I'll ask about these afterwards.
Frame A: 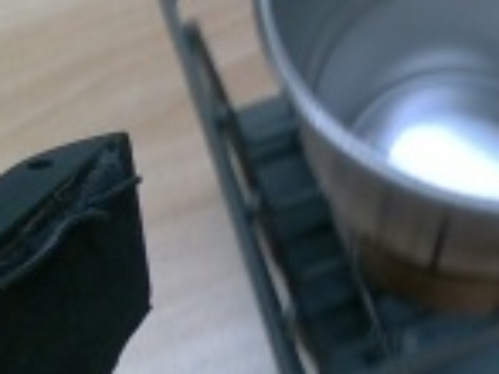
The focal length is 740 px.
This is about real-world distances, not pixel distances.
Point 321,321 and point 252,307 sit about 33mm from each other.
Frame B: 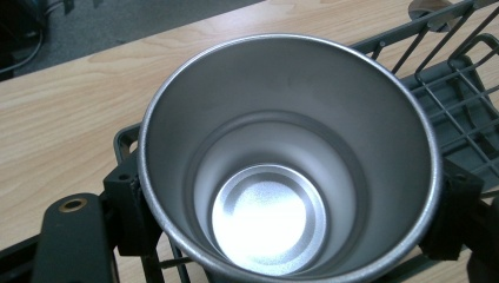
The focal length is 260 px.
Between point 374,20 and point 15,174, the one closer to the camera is point 15,174.
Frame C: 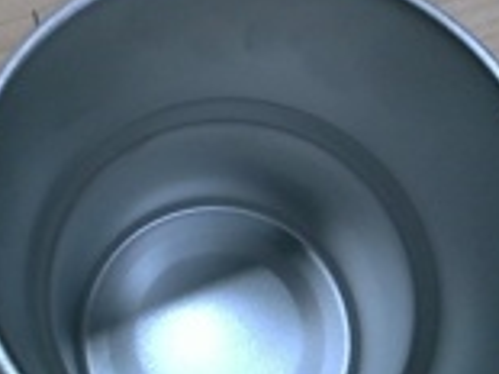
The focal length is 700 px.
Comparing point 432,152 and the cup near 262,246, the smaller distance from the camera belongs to point 432,152.
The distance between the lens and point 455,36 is 105mm.
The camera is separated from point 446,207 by 113mm.
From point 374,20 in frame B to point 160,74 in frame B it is 218mm.
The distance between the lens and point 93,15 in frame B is 1137mm.
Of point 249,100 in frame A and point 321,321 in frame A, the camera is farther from point 249,100 in frame A.
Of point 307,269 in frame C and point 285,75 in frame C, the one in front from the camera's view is point 285,75 in frame C.
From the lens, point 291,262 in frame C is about 150mm away.
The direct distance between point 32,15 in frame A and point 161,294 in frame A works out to 114mm.
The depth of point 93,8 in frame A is 277mm.
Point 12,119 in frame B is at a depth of 229mm.
